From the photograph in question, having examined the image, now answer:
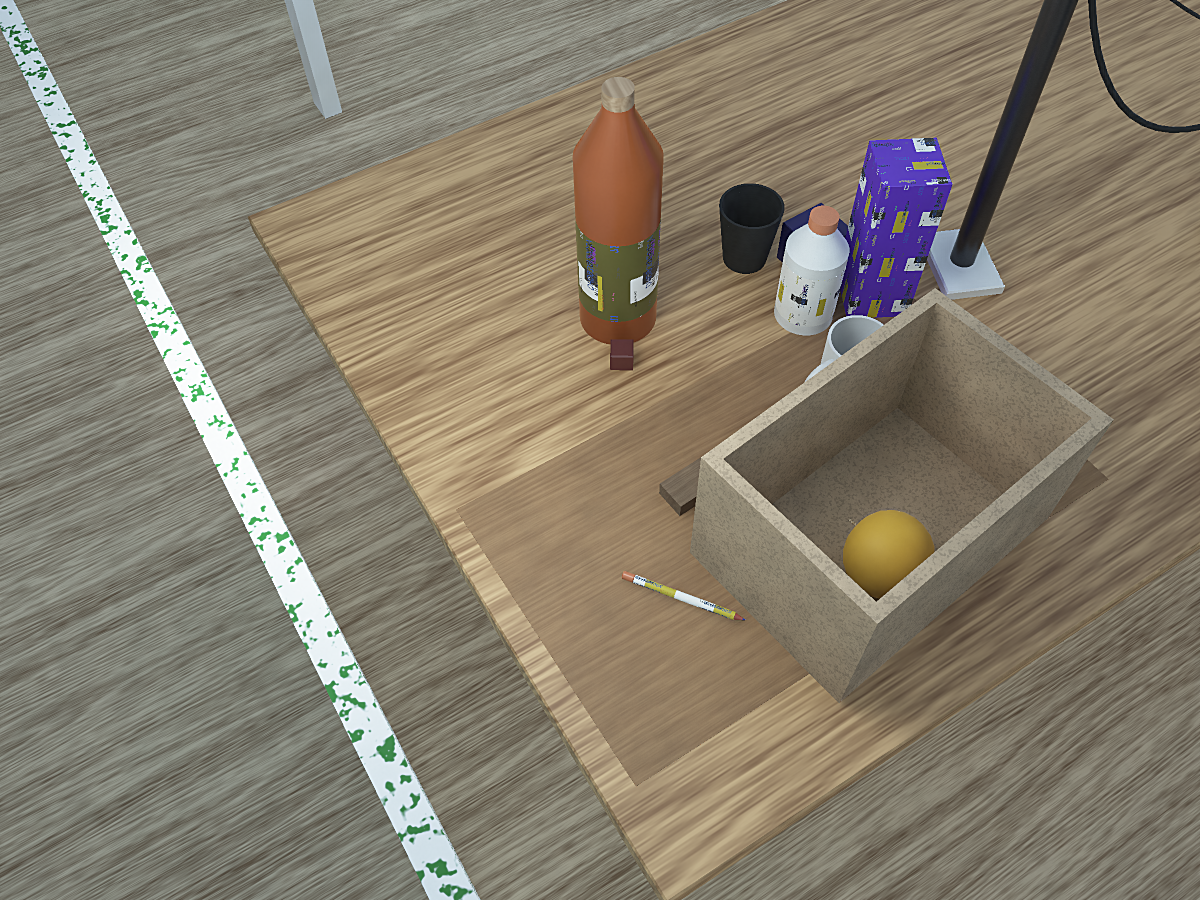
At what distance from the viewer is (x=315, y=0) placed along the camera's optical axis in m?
2.678

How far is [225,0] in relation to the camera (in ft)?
8.804

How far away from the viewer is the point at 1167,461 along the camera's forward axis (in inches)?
43.06

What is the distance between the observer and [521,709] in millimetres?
1635

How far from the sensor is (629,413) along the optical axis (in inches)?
44.77

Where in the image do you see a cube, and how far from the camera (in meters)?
(621, 354), 1.150 meters

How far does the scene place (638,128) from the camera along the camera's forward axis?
38.61 inches

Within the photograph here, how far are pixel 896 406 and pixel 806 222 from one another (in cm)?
24.4

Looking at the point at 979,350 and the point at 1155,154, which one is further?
the point at 1155,154

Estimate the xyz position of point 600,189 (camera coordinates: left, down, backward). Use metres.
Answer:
(0.000, -0.247, -1.004)

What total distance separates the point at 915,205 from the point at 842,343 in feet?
0.527

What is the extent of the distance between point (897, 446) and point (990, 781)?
725 mm

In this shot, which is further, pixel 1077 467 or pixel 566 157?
pixel 566 157

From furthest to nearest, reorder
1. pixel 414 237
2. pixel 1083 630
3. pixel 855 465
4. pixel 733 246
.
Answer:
pixel 1083 630 → pixel 414 237 → pixel 733 246 → pixel 855 465

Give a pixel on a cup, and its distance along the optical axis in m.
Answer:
[749,211], 1.239 m

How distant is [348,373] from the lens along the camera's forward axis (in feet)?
3.848

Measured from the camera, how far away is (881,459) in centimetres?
109.5

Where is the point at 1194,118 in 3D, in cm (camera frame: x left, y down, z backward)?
(-78.1, -43.6, -139.1)

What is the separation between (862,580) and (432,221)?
2.258 ft
